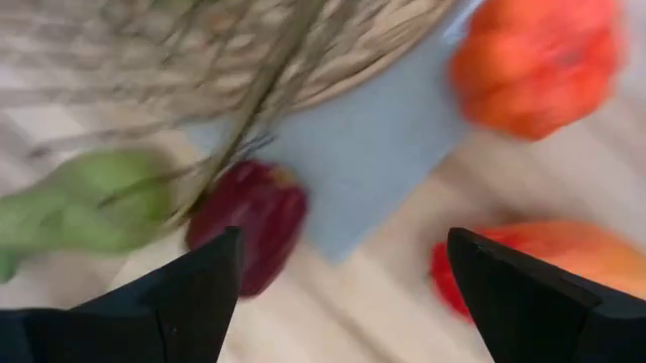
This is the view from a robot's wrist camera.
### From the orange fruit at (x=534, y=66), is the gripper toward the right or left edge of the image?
left

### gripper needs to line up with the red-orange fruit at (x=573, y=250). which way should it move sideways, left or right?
right

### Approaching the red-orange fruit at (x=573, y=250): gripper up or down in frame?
down

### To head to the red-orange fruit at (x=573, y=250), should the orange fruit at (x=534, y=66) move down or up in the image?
down

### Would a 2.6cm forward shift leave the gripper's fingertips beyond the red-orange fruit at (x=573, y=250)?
no

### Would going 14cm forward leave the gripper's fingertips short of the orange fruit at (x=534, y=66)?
no

